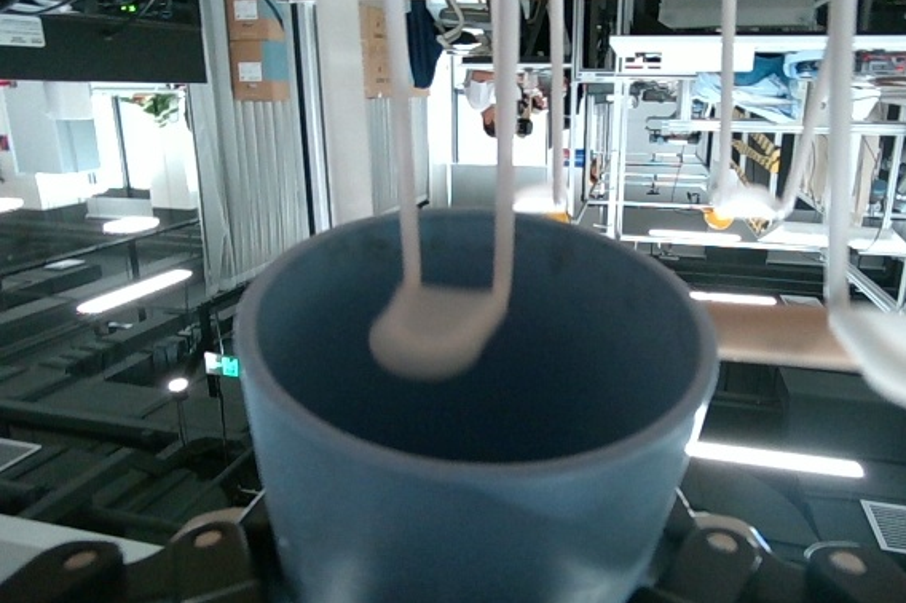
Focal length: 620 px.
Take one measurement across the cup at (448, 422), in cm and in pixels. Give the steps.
True span ~ 6.7 cm
Edge pixels: (249, 422), (693, 422)
Span in the image = 693 - 249 = 444 px
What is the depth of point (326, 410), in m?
0.134
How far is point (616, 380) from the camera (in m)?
0.131
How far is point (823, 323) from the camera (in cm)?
14.4
